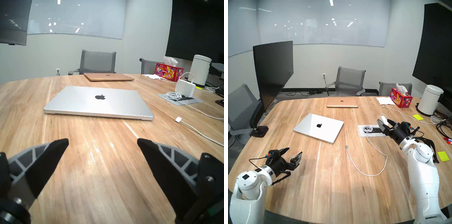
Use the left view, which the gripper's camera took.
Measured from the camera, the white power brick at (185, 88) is 0.55 meters away.
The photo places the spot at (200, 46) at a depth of 0.94 meters.
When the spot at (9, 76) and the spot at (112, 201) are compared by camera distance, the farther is the spot at (9, 76).
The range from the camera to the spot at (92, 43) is 2.13 meters.
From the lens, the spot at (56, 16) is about 1.62 meters away.
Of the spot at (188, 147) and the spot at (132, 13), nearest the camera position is the spot at (188, 147).
